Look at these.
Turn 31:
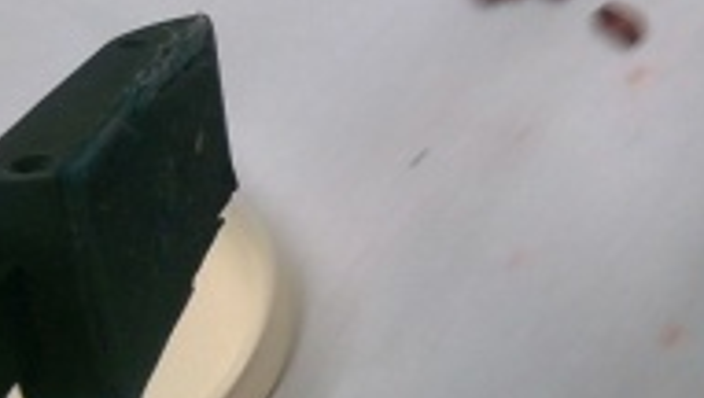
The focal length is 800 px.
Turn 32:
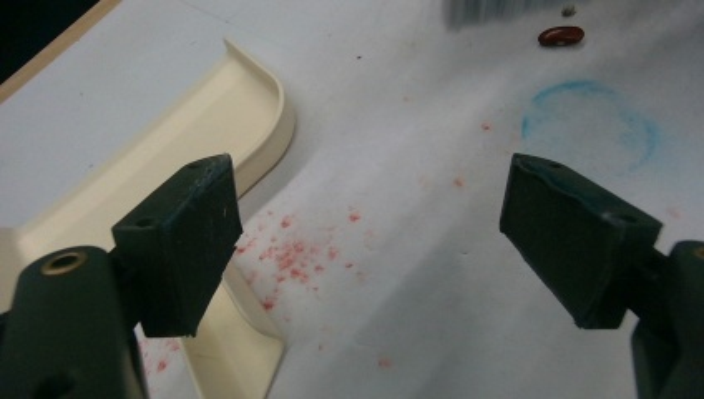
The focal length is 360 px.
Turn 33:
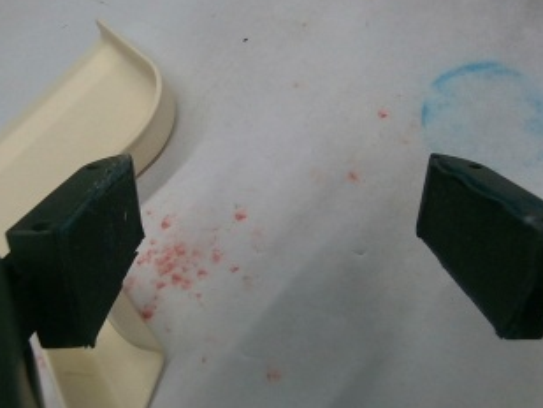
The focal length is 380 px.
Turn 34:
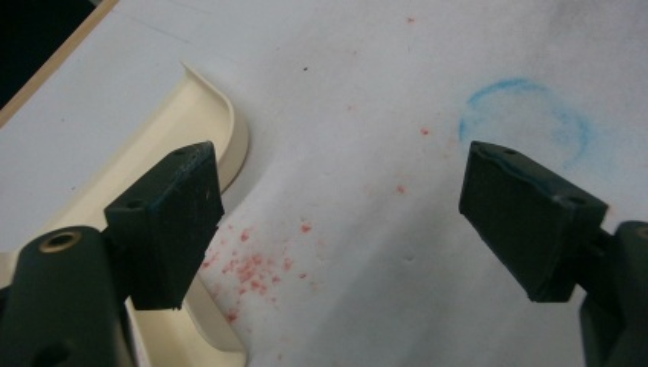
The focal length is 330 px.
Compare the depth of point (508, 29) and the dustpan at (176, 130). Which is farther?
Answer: the dustpan at (176, 130)
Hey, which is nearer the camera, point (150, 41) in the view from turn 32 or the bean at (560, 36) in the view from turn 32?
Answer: the bean at (560, 36) in the view from turn 32
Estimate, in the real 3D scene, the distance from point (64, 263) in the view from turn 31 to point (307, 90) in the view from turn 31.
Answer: about 18.4 cm
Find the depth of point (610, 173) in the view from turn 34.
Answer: about 11.6 cm
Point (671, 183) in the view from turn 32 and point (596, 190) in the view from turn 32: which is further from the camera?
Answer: point (671, 183) in the view from turn 32
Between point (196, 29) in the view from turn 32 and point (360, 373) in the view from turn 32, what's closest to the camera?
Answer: point (360, 373) in the view from turn 32
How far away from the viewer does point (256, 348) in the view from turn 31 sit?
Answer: about 19.5 cm
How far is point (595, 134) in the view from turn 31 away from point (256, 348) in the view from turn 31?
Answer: about 9.9 cm
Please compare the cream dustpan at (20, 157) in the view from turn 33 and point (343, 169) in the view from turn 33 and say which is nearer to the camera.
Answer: point (343, 169) in the view from turn 33
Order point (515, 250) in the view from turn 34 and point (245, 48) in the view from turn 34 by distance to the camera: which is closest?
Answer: point (515, 250) in the view from turn 34
